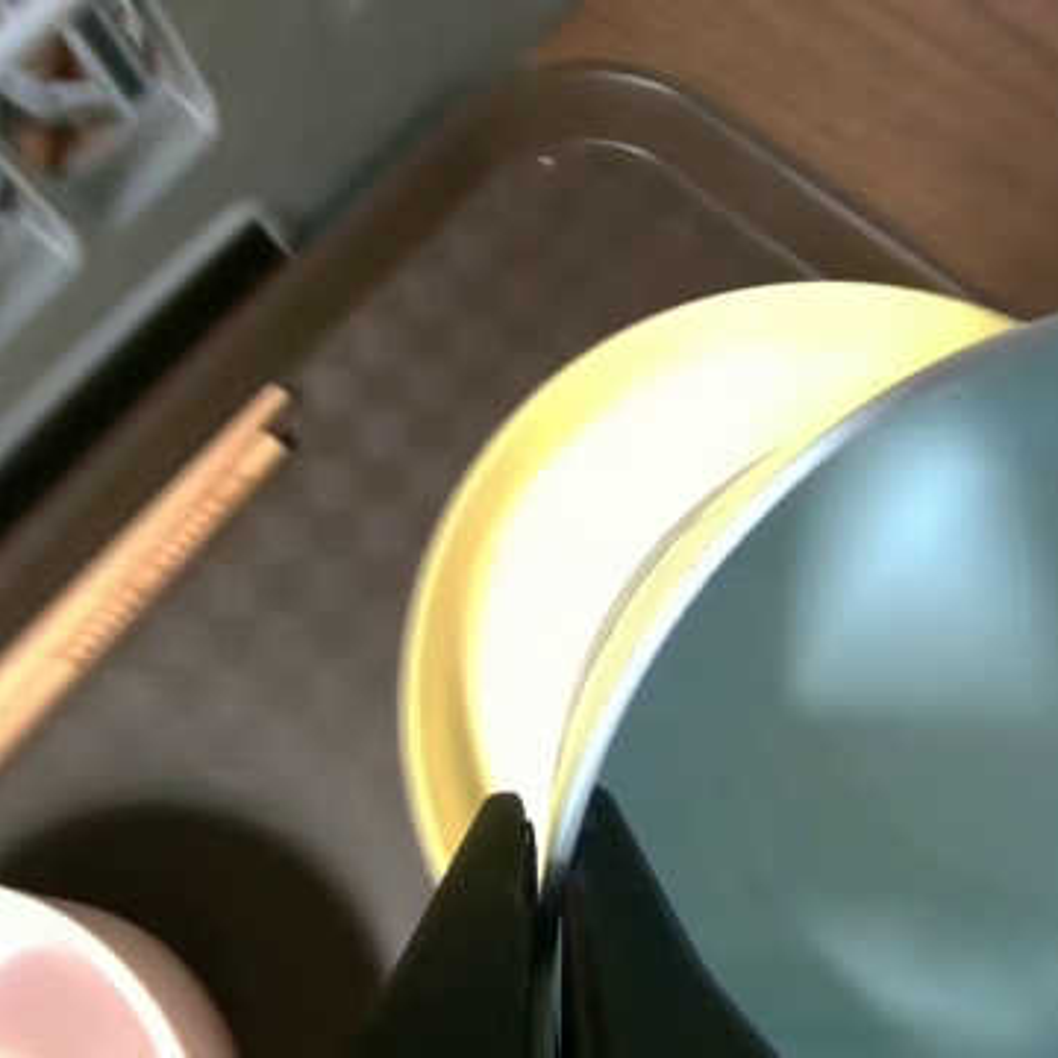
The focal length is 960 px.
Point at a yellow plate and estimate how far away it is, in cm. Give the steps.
Location: (639, 451)
Edge pixels: (407, 765), (839, 284)
Apparent size = sqrt((839 - 407)**2 + (765 - 284)**2) = 647 px
Real size ~ 14.7 cm
Distance from the camera = focal length * real size / apparent size = 960 * 14.7 / 647 = 21.8 cm
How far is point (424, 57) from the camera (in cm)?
24.0
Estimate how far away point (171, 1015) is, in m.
0.18
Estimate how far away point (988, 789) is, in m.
0.13
